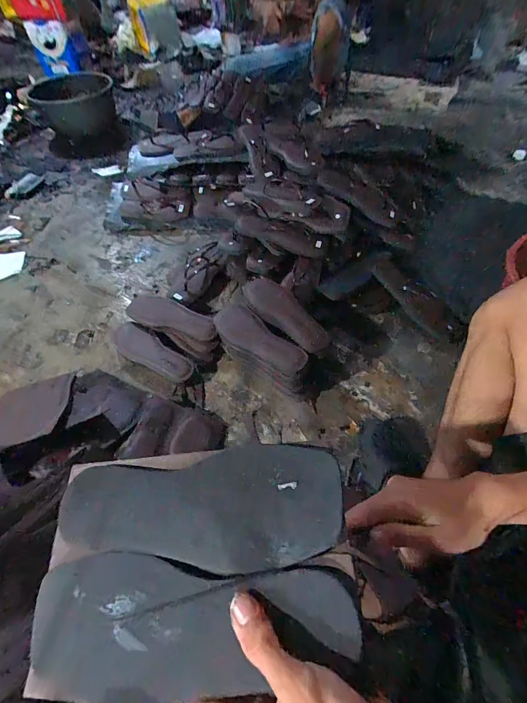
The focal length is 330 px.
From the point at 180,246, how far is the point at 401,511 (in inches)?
38.38

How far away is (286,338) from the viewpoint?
75.6cm

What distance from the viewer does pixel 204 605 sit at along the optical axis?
23.0 centimetres

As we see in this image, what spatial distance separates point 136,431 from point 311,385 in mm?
377

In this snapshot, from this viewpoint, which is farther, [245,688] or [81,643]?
[81,643]

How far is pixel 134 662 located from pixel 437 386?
2.308 ft

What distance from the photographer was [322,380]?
2.439 ft

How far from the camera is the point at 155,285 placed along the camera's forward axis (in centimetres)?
93.8

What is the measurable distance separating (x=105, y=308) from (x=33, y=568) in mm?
617

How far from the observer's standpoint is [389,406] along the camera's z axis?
0.712m

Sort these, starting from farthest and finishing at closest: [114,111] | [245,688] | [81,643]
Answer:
[114,111]
[81,643]
[245,688]

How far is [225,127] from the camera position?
1583 millimetres

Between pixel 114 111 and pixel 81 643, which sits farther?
pixel 114 111

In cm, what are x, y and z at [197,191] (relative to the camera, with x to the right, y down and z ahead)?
(-22.3, -53.8, 109.1)

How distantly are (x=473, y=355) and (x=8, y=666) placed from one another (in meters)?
0.732

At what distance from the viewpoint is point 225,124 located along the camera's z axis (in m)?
1.567

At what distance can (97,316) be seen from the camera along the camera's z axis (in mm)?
875

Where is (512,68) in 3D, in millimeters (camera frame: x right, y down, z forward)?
(1326, -1506, 1733)

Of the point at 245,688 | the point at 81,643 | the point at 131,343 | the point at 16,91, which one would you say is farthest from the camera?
the point at 16,91

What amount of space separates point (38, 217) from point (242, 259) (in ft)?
2.721

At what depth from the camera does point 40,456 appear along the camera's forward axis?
0.534 meters

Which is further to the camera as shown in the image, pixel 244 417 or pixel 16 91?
pixel 16 91

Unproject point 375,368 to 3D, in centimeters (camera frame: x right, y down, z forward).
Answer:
(26.1, 3.9, 75.7)
